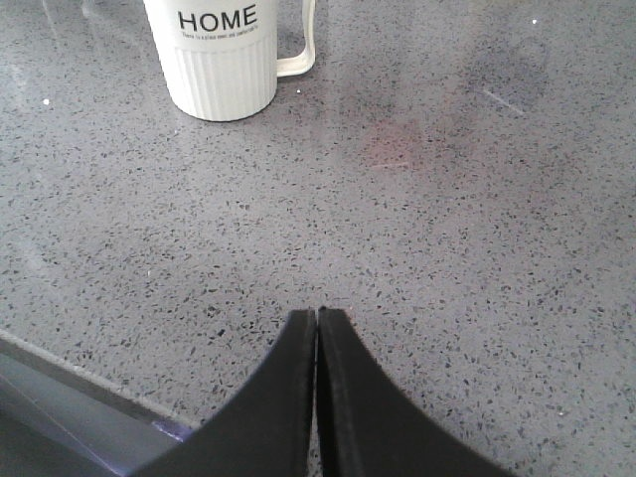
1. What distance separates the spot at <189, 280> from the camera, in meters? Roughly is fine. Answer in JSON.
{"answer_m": 0.25}
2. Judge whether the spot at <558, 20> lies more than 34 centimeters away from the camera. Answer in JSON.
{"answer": true}
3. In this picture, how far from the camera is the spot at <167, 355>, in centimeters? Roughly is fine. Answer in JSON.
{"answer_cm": 23}
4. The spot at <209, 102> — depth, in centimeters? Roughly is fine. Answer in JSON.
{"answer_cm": 32}
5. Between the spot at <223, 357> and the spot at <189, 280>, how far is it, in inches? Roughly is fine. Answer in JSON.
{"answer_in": 2}
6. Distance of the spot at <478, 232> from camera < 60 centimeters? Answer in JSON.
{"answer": true}
